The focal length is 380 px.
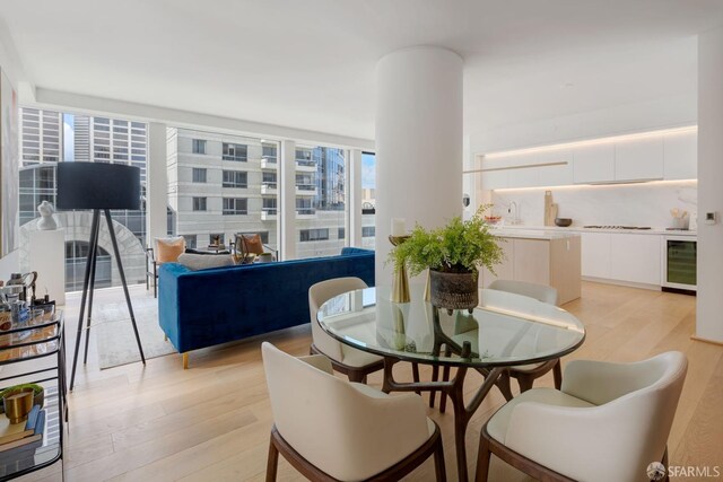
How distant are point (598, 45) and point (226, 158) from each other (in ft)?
18.2

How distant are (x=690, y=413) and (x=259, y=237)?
18.1 ft

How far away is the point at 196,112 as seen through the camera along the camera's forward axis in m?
5.92

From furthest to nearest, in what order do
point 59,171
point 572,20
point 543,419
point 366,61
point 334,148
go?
point 334,148 → point 366,61 → point 572,20 → point 59,171 → point 543,419

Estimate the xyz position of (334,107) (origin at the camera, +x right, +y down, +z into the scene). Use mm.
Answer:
(-399, -2002, 5715)

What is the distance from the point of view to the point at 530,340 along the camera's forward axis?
1.53 m

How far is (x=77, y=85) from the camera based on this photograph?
15.2ft

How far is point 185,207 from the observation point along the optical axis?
6219 millimetres

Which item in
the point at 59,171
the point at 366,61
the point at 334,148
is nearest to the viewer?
the point at 59,171

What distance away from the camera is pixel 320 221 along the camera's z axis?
7.86 metres

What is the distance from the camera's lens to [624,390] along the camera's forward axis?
1.42 metres

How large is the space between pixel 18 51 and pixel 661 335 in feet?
21.9

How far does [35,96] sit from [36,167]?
0.92 m

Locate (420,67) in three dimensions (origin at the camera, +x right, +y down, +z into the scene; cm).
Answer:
(55, -163, 356)

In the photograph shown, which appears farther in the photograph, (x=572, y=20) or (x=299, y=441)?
(x=572, y=20)

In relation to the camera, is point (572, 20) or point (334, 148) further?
point (334, 148)

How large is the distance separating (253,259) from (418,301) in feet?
11.2

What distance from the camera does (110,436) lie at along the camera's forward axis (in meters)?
2.03

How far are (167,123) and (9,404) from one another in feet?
16.7

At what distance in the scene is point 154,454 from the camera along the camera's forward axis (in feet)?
6.20

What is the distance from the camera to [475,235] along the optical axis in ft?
5.68

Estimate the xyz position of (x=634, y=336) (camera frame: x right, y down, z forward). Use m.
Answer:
(2.52, 0.89, 3.52)

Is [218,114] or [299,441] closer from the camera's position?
[299,441]
